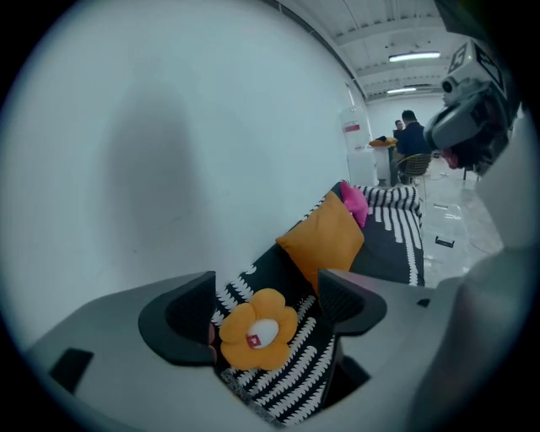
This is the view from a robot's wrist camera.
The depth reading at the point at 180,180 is 13 in.
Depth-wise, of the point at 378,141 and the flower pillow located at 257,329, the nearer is the flower pillow located at 257,329.
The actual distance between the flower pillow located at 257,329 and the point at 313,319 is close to 10 in.
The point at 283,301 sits 16 in from the camera.
